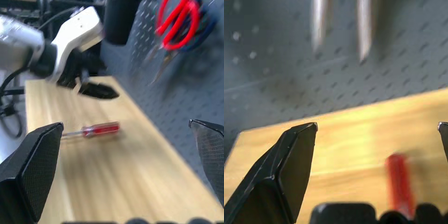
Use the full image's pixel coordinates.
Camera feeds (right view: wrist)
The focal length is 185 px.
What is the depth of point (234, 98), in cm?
28.2
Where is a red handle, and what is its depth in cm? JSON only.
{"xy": [399, 182], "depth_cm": 20.0}
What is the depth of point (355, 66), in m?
0.234
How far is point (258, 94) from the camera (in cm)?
27.5
